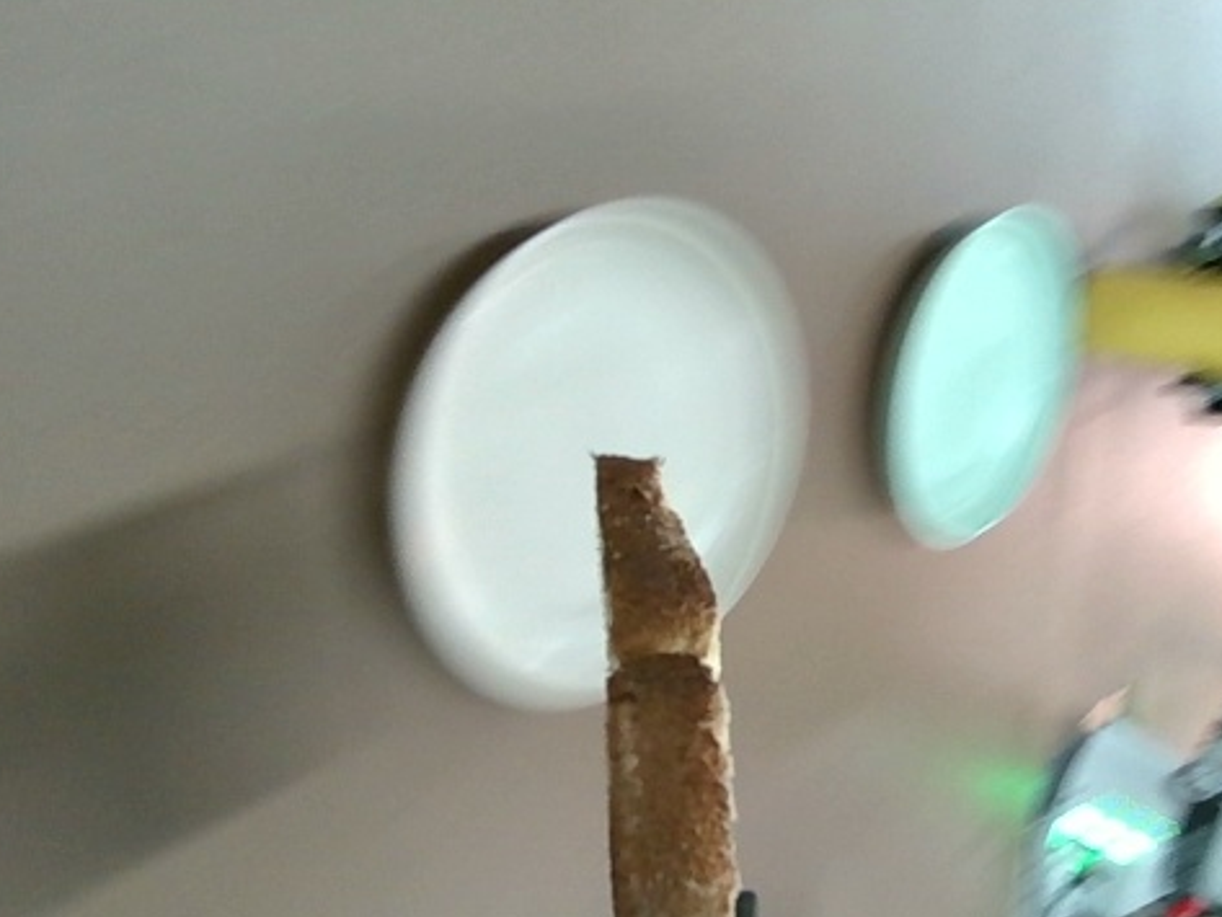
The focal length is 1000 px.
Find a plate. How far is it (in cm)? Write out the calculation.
Position in the image: (983, 378)
Opposite edges: (948, 547), (1012, 210)
Apparent span = √((1012 − 948)² + (547 − 210)²) = 343 px
Actual span ≈ 20.8 cm
Depth = focal length × actual span ÷ apparent span = 1000 × 20.8 ÷ 343 = 60.6 cm
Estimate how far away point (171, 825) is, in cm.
33.0
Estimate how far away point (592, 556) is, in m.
0.428
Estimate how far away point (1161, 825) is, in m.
0.944
